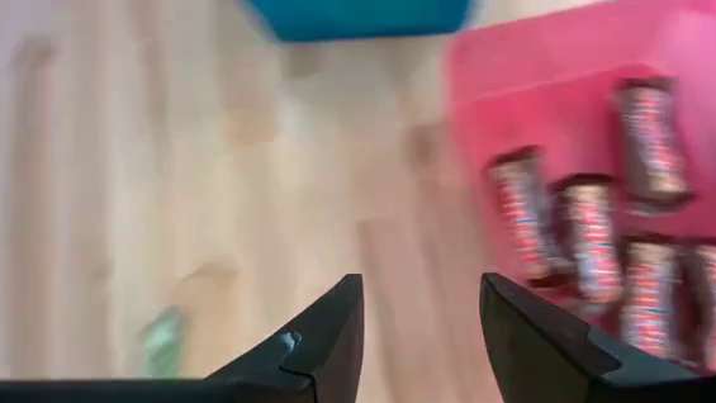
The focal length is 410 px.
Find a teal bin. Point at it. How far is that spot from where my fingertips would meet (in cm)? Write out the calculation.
Where the fingertips would meet: pixel (432, 297), depth ≈ 10.9 cm
Teal bin: pixel (303, 20), depth ≈ 31.0 cm
Ahead = object depth - fingertip depth = 31.0 - 10.9 = 20.1 cm
Right of the fingertips ≈ -7.8 cm
Down from the fingertips ≈ -17.4 cm
Straight-line distance = √(ahead² + right² + down²) = √(20.1² + (-7.8)² + (-17.4)²) = 27.7 cm
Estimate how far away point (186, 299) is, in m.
0.283
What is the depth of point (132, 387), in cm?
3.5
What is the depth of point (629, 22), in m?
0.273
